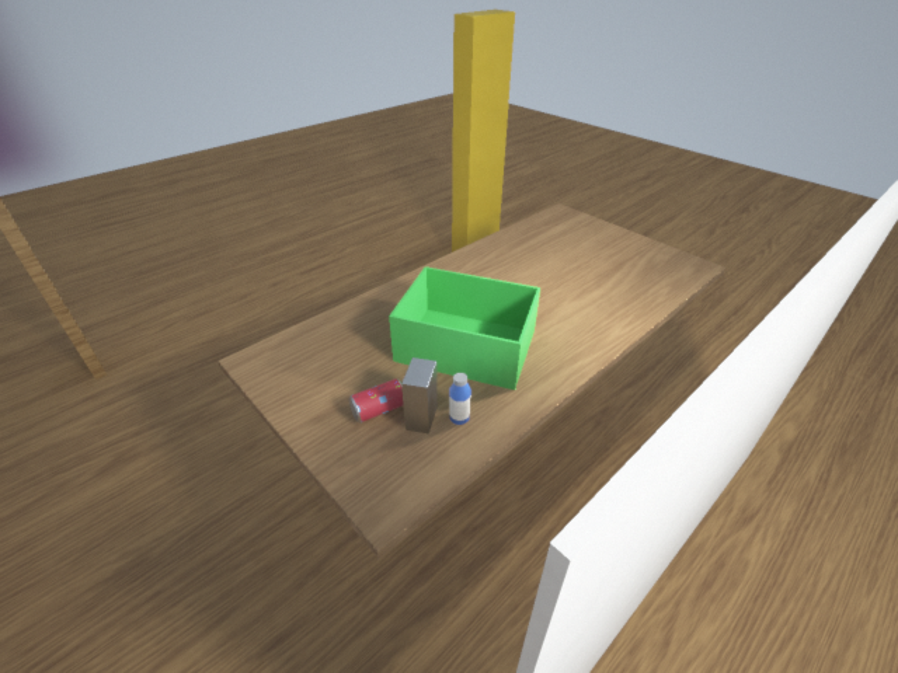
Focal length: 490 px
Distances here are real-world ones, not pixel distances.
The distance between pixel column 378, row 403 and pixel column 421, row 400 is 12.3cm.
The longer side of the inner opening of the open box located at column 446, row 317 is 31.5cm.
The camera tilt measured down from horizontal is 39°.
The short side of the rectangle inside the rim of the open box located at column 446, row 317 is 23.3cm.
